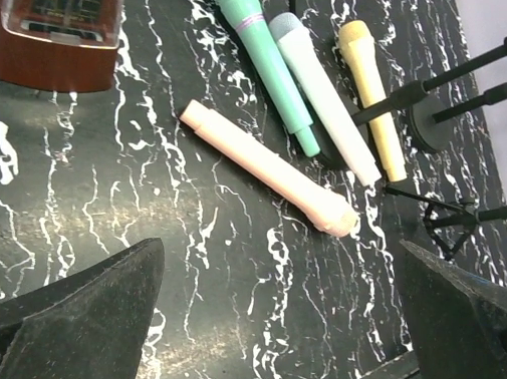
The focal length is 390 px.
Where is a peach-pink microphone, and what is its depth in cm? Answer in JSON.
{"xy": [326, 208], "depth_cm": 45.2}
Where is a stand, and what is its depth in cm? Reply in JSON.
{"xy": [465, 217], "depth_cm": 53.5}
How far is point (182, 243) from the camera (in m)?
0.388
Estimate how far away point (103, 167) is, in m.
0.359
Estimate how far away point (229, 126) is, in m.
0.410
